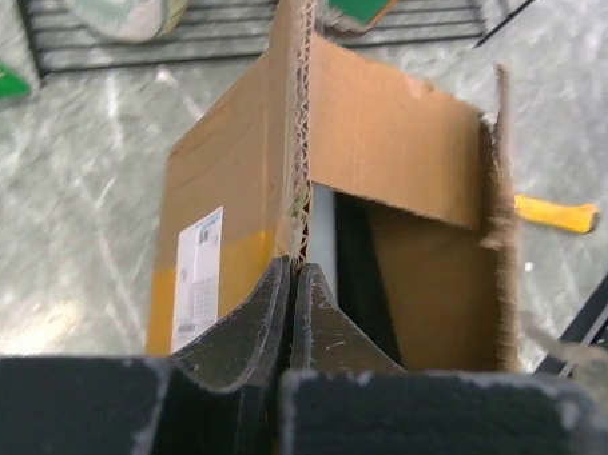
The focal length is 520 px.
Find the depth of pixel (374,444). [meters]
approximately 0.031 m

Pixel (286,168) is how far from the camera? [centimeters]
approximately 16.6 cm

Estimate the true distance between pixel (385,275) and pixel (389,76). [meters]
approximately 0.135 m

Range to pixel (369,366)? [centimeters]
approximately 7.9 cm

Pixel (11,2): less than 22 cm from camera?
no

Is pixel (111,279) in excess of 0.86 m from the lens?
no

